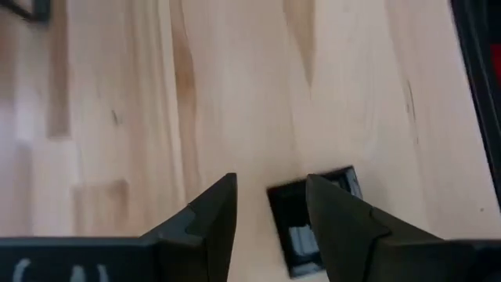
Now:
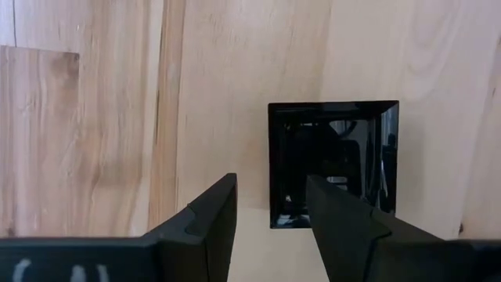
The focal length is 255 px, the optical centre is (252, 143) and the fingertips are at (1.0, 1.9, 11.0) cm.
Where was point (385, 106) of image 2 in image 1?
[345, 173]
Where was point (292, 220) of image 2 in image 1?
[304, 269]
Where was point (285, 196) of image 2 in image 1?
[294, 251]
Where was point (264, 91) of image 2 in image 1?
[260, 175]
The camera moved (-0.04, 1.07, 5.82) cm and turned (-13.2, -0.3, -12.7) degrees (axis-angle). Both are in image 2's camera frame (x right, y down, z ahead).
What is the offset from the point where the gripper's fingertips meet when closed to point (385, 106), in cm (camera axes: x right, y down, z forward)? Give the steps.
Match in image 1: (345, 173)
Lens distortion: small
Corrected for the turn = (345, 173) rotated by (13.2, 0.3, 12.7) degrees = (343, 134)
Disparity in x = 343 − 385 = -42 px
Pixels from centre = 343 − 252 = 91 px
Depth = (focal length × move right − pixels from centre × move ahead) ÷ disparity = (255 × (-0.04) − 91 × 5.82) ÷ (-42) = (-10.2 − 529.62) ÷ (-42) = -539.82 ÷ (-42) = 12.9 cm
Right of the camera = (x − centre x) × depth ÷ focal length = (385 − 252) × 12.9 ÷ 255 = 6.7 cm
Down from the camera = (y − centre y) × depth ÷ focal length = (106 − 143) × 12.9 ÷ 255 = -1.9 cm
From the fingertips = (right, down, depth) − fingertips = (6.7, -1.9, 12.9) − (1.0, 1.9, 11.0) = (5.7, -3.8, 1.9) cm
Between the fingers? no
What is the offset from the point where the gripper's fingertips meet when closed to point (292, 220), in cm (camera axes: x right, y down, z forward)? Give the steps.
Match in image 1: (304, 269)
Lens distortion: small, but the point shifts too little to triangulate reliably
Depth ≈ 13.3 cm
Right of the camera = (x − centre x) × depth ÷ focal length = (292 − 252) × 13.3 ÷ 255 = 2.1 cm
Down from the camera = (y − centre y) × depth ÷ focal length = (220 − 143) × 13.3 ÷ 255 = 4.0 cm
From the fingertips = (right, down, depth) − fingertips = (2.1, 4.0, 13.3) − (1.0, 1.9, 11.0) = (1.1, 2.1, 2.3) cm
Between the fingers? no
